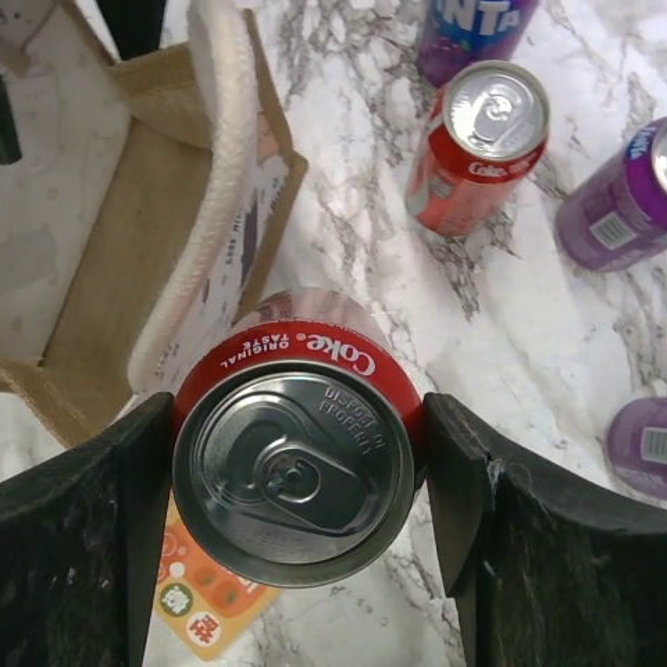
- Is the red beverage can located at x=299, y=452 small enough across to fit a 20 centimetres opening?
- Yep
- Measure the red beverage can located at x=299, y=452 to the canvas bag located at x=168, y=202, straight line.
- 31.7 centimetres
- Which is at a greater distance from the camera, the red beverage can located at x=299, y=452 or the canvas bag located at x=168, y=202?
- The canvas bag
